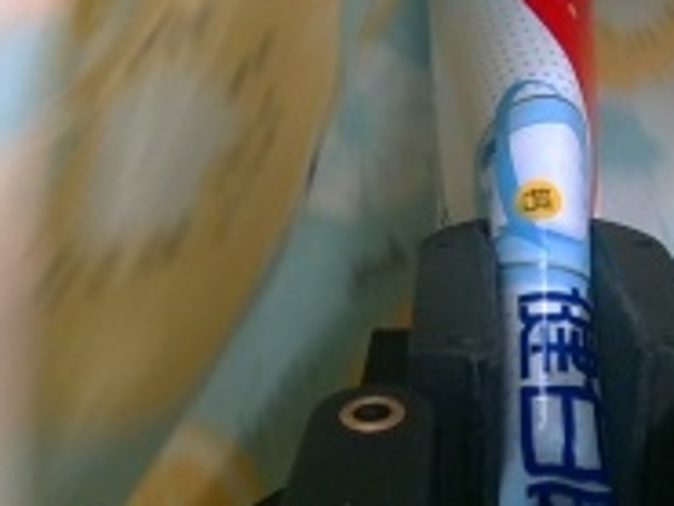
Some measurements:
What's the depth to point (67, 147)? 16.5 centimetres, roughly.
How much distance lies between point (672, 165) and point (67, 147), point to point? Best guess: 12.0 centimetres.
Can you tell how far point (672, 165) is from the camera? Its depth is about 14.9 centimetres.
